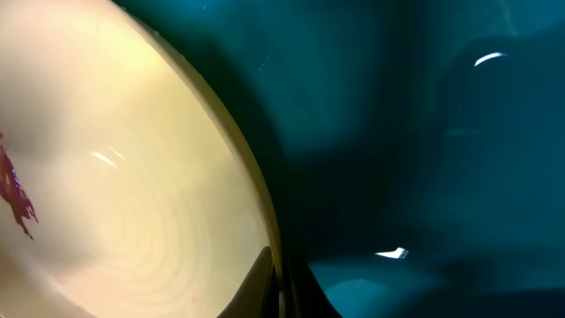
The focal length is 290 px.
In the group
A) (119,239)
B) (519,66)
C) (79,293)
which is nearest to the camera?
(519,66)

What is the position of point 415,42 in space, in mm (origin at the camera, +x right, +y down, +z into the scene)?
(33, -28, 70)

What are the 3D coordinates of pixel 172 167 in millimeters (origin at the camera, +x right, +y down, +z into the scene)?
(-38, 3, 102)

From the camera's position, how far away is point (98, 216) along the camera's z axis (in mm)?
125

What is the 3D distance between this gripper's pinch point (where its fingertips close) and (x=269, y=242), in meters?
0.007

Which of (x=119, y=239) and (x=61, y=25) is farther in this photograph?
(x=119, y=239)

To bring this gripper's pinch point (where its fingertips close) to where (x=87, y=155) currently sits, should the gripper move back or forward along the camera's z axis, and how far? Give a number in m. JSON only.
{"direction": "forward", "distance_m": 0.022}

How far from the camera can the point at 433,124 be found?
0.075 m

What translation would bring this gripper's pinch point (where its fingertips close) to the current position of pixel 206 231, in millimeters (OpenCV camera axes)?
(-27, -7, 12)

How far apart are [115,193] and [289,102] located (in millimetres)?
83

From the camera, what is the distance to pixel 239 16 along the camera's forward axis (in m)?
0.081

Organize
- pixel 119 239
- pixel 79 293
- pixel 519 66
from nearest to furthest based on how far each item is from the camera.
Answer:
1. pixel 519 66
2. pixel 119 239
3. pixel 79 293

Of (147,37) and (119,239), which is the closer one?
(147,37)

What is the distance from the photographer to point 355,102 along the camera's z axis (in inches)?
3.14

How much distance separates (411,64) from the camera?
0.072 metres

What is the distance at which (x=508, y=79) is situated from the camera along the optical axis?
0.067 meters

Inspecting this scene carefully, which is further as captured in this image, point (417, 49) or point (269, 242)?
point (269, 242)

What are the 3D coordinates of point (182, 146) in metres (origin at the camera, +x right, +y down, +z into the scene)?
(-0.033, -0.004, 0.098)

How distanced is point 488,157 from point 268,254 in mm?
66

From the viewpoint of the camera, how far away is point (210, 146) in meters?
0.094

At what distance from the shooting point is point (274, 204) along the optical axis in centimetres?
9.5

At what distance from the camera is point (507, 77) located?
0.219 feet

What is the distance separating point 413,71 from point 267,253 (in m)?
0.065

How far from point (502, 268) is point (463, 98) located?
0.052 meters

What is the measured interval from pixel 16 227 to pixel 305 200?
160 mm

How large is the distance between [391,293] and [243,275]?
0.176 ft

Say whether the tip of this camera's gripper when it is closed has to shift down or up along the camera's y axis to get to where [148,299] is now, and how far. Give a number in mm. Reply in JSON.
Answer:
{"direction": "down", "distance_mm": 29}
